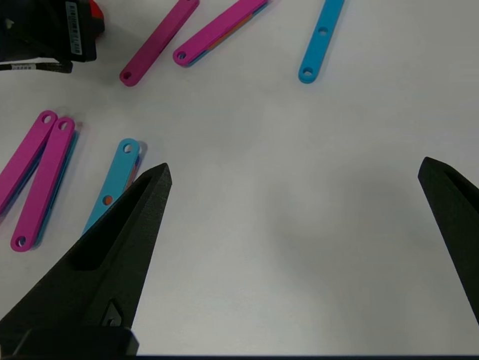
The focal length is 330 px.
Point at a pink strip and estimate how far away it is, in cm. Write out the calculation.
Location: (40, 193)
Opposite edges: (19, 251), (67, 117)
Apparent span = sqrt((67 - 19)^2 + (251 - 117)^2) = 142 px
Physical span: about 12.9 cm
Depth = focal length * physical span / apparent span = 330 * 12.9 / 142 = 30.0 cm
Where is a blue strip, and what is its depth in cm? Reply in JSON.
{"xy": [309, 74], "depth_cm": 31.4}
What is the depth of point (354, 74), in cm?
31.4
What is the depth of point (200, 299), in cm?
26.3
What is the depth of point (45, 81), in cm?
34.2
